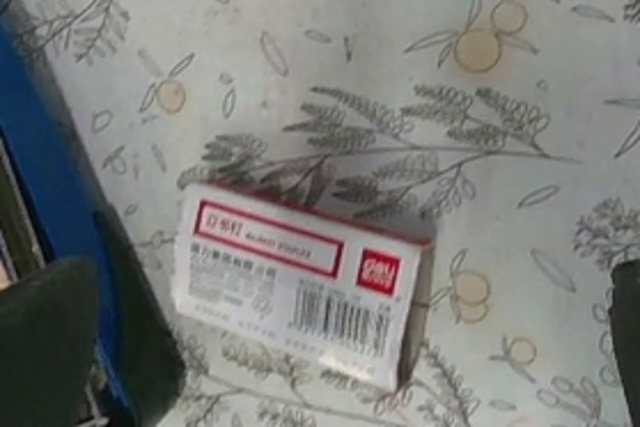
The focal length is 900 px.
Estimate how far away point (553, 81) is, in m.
0.215
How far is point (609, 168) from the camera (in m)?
0.213
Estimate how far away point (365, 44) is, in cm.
23.1
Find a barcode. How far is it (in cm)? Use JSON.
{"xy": [320, 311], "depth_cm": 22.6}
